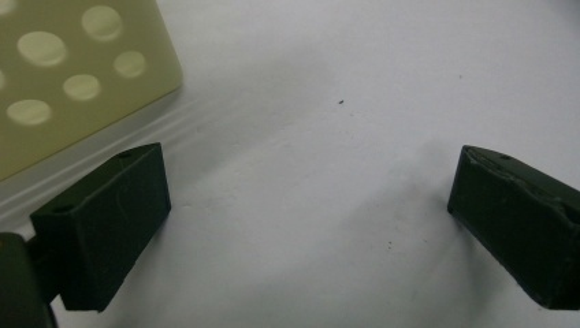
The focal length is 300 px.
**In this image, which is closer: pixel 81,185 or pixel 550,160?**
Pixel 81,185, it seems.

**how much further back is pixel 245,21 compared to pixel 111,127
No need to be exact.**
About 1 in further away.

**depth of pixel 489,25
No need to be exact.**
Close to 5 in.

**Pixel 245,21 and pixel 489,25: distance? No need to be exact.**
approx 4 in

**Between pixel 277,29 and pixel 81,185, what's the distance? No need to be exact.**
It's about 4 in.

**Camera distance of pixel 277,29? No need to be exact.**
Roughly 5 in from the viewpoint.

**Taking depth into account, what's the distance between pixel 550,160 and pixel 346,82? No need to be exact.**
About 3 in.

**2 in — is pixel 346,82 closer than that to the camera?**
No

